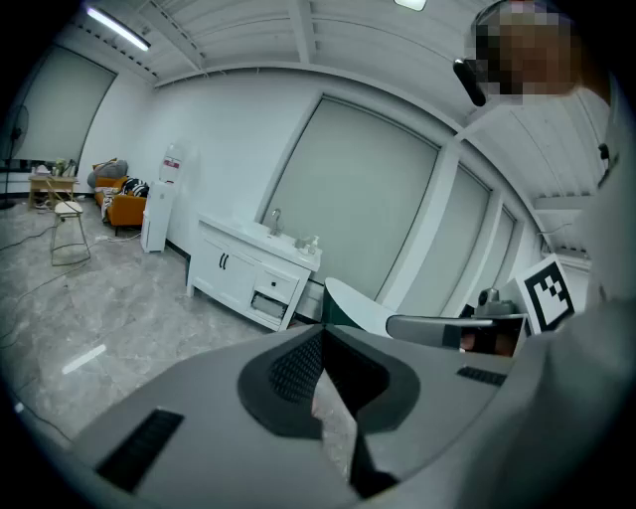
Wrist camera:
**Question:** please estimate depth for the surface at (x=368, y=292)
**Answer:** 1.66 meters.

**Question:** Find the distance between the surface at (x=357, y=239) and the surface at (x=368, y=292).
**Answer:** 0.63 meters.

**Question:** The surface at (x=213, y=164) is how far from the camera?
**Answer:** 1.36 meters.

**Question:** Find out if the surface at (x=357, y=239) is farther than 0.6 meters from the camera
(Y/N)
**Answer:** Y.

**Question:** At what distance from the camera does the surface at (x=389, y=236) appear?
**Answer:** 1.54 meters.

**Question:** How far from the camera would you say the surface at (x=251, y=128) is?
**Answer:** 1.28 meters.

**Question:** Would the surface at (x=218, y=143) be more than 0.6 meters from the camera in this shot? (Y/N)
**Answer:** Y.

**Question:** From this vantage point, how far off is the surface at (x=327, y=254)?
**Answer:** 1.61 meters.

